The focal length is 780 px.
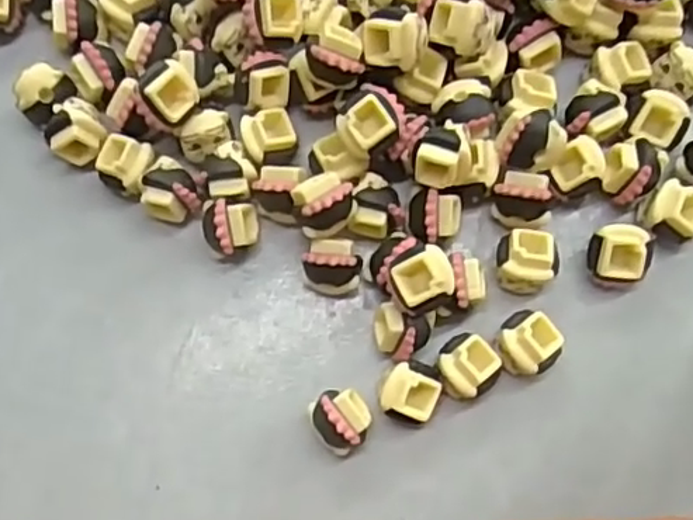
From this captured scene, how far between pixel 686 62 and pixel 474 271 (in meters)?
0.08

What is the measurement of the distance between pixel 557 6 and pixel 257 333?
0.12m

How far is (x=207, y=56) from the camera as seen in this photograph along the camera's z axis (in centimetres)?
22.0

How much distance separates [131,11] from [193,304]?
84 mm

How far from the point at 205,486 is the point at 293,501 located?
2.4cm

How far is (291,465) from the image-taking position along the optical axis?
0.21 m

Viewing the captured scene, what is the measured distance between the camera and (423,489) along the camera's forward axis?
207 mm

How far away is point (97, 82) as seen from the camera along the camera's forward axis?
220 millimetres

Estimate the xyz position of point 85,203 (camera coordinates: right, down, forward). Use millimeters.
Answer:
(-75, -16, 224)

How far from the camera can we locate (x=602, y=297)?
220mm

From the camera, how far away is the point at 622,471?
0.21 m

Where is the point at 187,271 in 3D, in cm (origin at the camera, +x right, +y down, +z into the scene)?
(-4.5, 0.4, 22.0)

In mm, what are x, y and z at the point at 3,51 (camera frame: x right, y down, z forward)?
(-103, -62, 236)

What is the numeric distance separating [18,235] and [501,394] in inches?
5.64

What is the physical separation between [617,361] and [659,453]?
27 millimetres

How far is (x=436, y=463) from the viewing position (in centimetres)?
20.8

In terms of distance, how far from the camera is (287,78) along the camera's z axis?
22.3 cm

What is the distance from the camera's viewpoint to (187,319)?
217 millimetres
